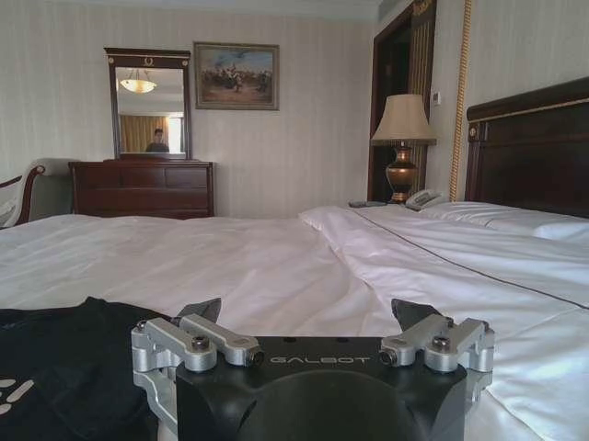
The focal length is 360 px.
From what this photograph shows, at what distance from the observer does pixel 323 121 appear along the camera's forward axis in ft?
11.95

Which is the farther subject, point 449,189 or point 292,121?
point 292,121

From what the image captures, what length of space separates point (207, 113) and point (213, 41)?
0.66m

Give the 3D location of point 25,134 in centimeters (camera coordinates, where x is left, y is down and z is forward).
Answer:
(243.7, -82.0, 328.2)

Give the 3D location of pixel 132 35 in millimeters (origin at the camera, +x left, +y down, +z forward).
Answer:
(1449, -1728, 3272)

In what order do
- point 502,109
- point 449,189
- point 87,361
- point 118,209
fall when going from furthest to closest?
point 118,209 > point 449,189 > point 502,109 > point 87,361

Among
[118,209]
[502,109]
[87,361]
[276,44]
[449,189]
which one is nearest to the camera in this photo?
[87,361]

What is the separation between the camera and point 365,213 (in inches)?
55.53

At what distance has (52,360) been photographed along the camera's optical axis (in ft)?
1.52

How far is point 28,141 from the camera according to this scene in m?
3.29

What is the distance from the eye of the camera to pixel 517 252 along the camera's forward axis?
713 millimetres

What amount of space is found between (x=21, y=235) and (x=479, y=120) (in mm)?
2113

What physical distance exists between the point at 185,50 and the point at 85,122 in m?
1.16

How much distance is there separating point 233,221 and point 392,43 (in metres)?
2.77

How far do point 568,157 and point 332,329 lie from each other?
144.1 cm

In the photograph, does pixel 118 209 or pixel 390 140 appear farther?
pixel 118 209

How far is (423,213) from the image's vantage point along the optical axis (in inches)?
66.17

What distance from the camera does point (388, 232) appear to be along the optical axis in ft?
3.41

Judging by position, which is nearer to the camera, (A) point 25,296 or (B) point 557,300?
(B) point 557,300

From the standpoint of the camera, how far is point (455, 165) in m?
2.23

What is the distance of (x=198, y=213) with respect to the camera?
3.14m

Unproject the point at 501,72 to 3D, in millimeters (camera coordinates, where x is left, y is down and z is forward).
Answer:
(-1080, -777, 1828)

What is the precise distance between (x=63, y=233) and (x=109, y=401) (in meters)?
1.04
